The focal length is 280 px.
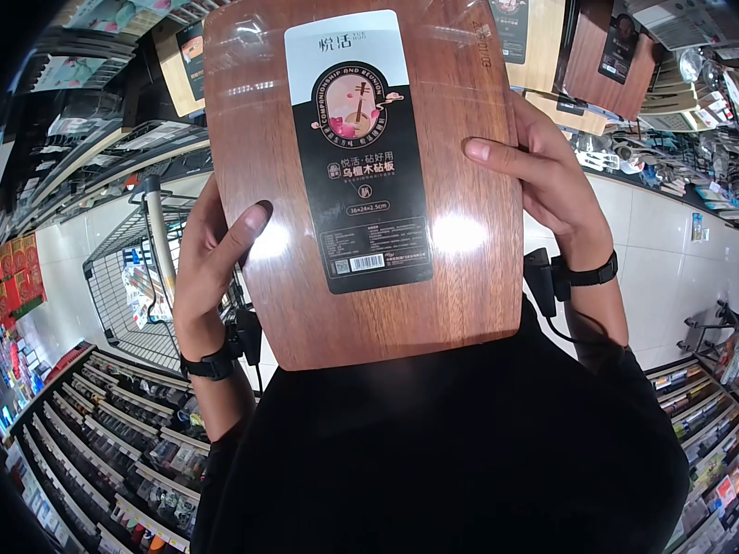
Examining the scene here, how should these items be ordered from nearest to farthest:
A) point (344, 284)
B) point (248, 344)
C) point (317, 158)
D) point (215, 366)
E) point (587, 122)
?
point (317, 158) < point (344, 284) < point (215, 366) < point (248, 344) < point (587, 122)

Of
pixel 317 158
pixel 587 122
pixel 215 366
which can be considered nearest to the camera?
pixel 317 158

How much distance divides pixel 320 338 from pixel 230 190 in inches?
5.90

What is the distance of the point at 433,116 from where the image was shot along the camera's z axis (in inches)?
6.99

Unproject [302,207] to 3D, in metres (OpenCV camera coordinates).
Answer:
(-0.051, -0.052, 0.206)

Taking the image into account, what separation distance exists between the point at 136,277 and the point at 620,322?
1.326 meters

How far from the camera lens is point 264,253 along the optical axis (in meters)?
0.221

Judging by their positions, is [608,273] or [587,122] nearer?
[608,273]

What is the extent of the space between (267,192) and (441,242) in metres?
0.140

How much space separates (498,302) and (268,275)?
0.658ft

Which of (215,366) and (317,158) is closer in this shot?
(317,158)

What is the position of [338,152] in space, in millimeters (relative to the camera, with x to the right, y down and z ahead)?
(-24, -90, 190)

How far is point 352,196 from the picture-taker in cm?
20.3

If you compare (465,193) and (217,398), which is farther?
(217,398)

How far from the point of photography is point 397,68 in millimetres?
164

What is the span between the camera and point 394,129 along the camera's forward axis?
18.2 cm

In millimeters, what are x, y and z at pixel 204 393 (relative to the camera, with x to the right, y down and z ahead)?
(-197, 133, 271)

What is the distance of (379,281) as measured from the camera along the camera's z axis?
0.747ft

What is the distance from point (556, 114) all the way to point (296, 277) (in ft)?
2.664

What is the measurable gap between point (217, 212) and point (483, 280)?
0.228 meters

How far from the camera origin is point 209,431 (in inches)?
11.48

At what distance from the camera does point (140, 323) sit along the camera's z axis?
826 mm

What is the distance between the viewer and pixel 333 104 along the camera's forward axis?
0.580 feet
